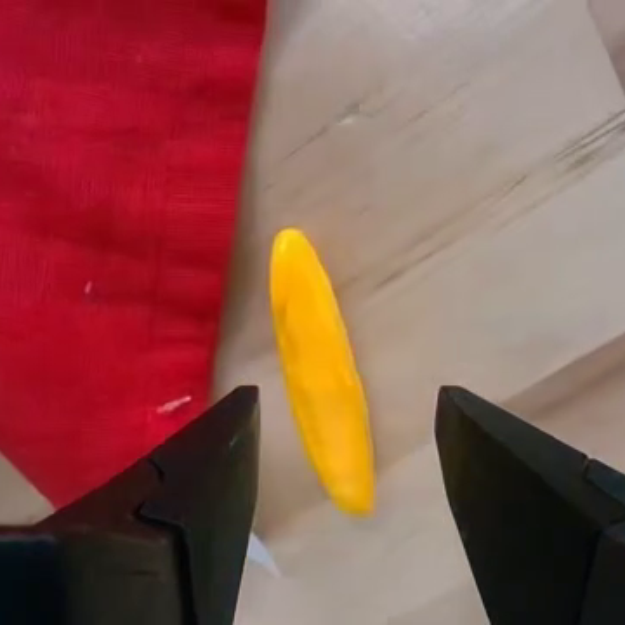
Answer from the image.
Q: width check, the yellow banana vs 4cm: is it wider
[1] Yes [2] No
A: [2]
